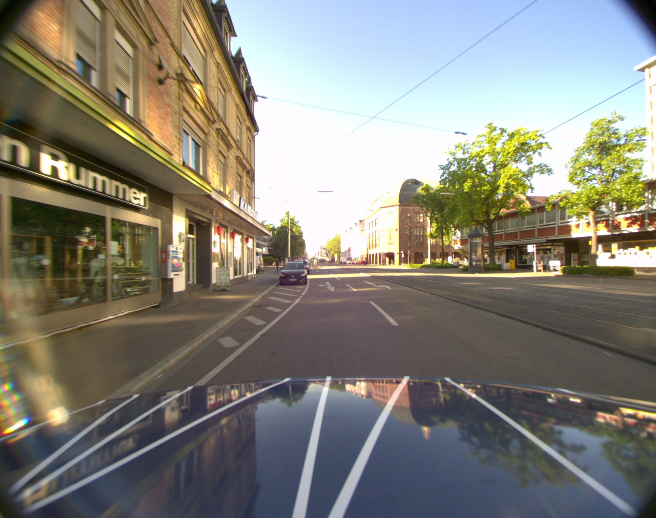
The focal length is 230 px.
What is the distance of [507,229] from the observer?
3285 centimetres

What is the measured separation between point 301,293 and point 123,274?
6842 millimetres

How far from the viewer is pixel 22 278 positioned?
173 inches

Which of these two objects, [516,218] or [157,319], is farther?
[516,218]

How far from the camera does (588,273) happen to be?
1882 cm

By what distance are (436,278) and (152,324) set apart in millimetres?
17244

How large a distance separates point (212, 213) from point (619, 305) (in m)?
14.9

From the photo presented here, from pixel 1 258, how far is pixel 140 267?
290cm

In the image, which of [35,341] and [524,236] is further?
[524,236]

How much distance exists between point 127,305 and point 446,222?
4188 centimetres

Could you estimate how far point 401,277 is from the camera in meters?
18.6

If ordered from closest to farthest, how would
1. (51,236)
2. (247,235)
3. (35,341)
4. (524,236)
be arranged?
(35,341)
(51,236)
(247,235)
(524,236)

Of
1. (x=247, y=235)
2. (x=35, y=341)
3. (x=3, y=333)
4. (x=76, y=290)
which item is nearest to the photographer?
(x=3, y=333)

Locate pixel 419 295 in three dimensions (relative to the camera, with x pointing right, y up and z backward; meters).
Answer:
(3.95, -1.46, -10.01)

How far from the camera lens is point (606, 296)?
8988 mm

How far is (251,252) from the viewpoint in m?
18.6

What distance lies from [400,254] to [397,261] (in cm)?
206

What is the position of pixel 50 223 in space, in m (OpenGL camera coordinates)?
(-7.21, 0.99, -5.96)

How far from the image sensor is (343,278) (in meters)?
19.4

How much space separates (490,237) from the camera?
2995cm

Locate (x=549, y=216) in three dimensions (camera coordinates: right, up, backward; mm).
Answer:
(26145, 5304, -27395)

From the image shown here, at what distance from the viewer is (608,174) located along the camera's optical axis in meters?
18.2
